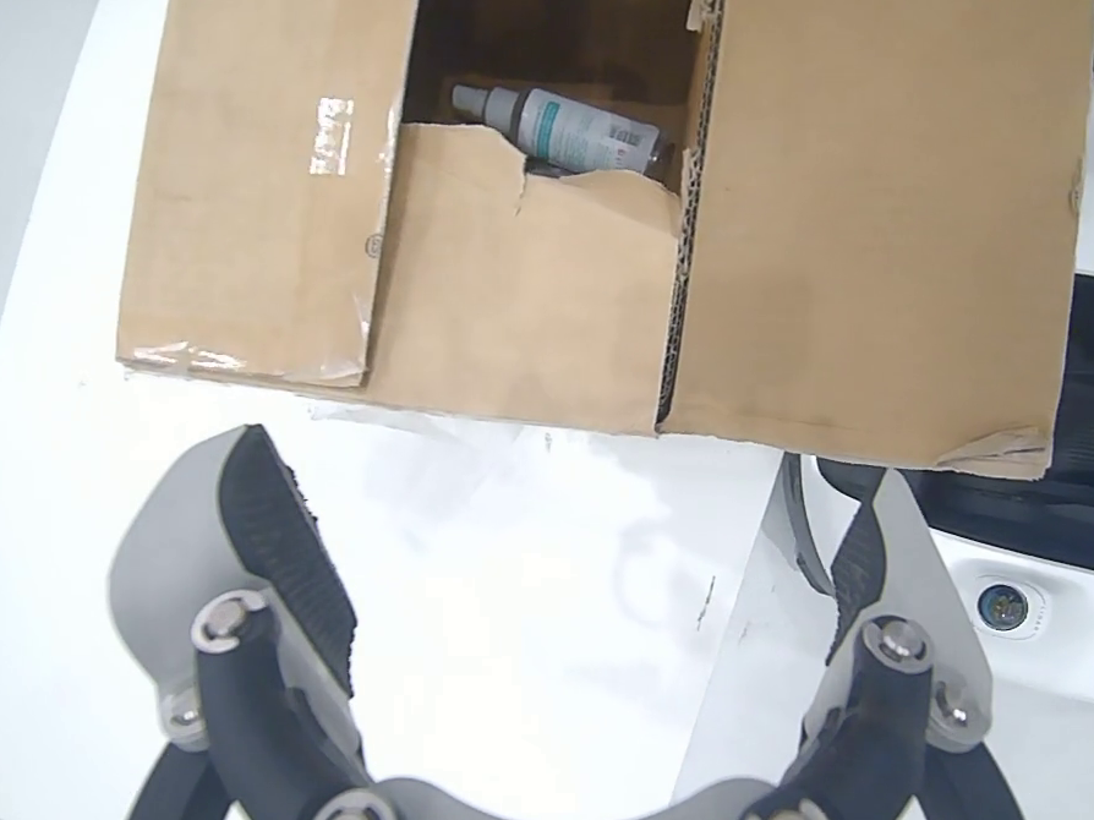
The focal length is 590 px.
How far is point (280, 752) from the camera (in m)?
0.067
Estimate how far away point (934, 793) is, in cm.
8.0
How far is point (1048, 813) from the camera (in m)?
0.914
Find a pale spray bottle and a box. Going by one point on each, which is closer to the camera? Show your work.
Pale spray bottle: pixel (568, 134), depth ≈ 34.7 cm
Box: pixel (870, 99), depth ≈ 19.1 cm
Compare the depths: 19.1 < 34.7
Closer to the camera: box
